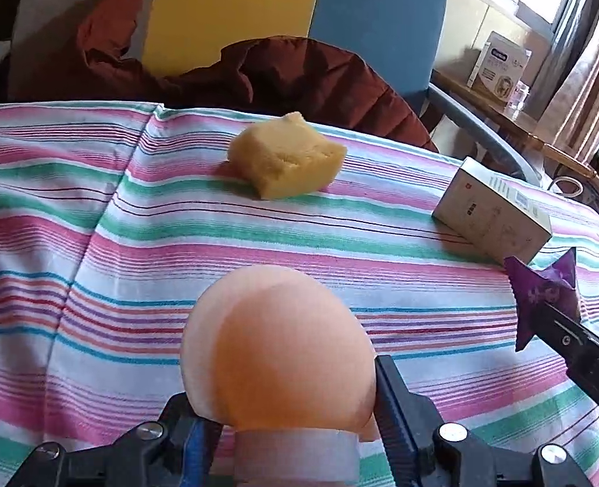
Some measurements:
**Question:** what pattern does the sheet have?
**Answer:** Multicolored stripes

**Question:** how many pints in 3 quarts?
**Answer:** 6 pints

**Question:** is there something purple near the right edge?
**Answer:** Yes, a small purple object

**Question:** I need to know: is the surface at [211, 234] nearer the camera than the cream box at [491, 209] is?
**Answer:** yep

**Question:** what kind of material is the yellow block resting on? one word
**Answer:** Fabric

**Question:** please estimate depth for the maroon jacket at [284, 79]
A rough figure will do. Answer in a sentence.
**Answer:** The distance between the camera and the maroon jacket at [284, 79] comes out to 49 centimetres.

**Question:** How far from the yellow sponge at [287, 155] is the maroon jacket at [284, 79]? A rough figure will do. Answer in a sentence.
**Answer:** Taking depth into account, the maroon jacket at [284, 79] and the yellow sponge at [287, 155] are 32 centimetres apart.

